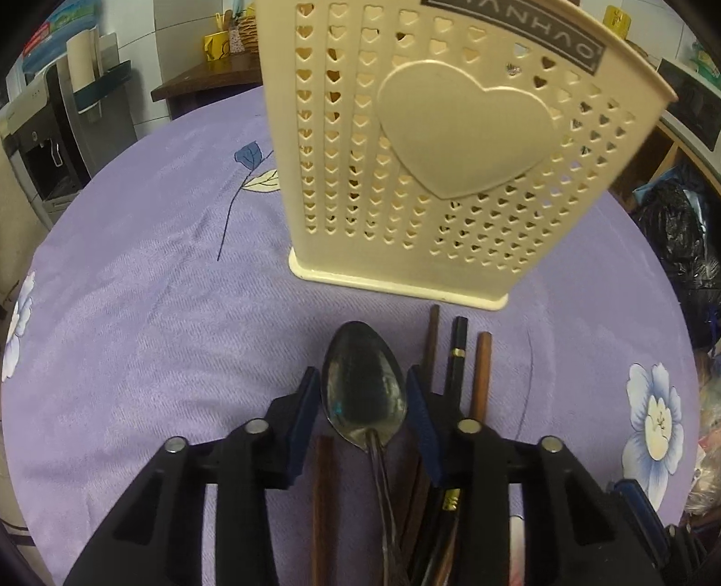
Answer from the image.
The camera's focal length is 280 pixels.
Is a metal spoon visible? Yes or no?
yes
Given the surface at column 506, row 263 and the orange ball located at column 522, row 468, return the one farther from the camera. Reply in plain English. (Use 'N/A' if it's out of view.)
N/A
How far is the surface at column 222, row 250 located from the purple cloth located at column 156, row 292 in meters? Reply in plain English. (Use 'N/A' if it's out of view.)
The segment joining the surface at column 222, row 250 and the purple cloth located at column 156, row 292 has a length of 0.050 m.
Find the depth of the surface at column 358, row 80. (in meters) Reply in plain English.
The camera sees the surface at column 358, row 80 at a depth of 0.064 m.
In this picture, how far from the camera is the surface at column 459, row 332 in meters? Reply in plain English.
The camera's distance to the surface at column 459, row 332 comes out to 0.141 m.
